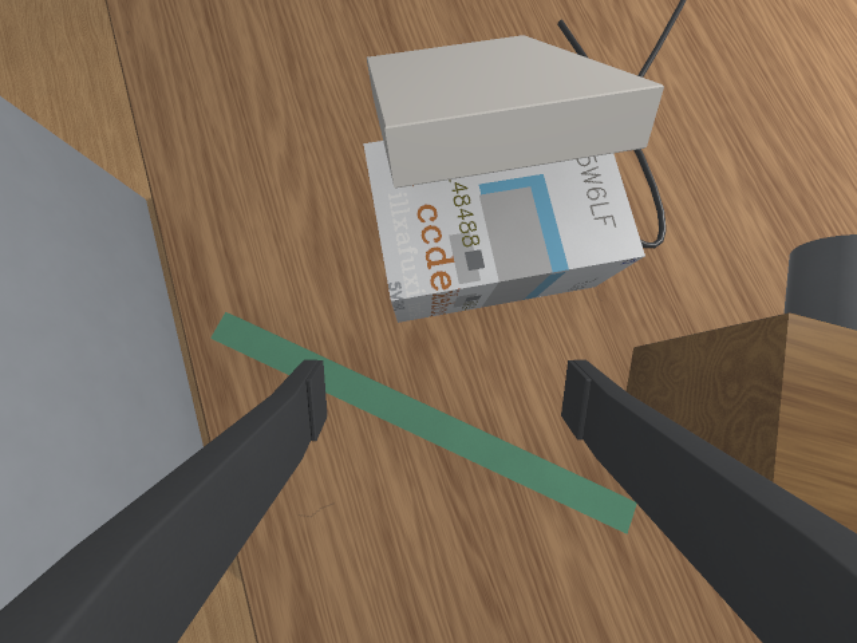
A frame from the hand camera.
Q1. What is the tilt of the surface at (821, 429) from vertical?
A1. 90°

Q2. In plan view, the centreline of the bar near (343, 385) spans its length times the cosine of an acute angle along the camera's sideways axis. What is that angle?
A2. 24°

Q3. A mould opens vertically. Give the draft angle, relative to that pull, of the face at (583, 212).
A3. 90°

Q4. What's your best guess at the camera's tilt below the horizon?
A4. 79°

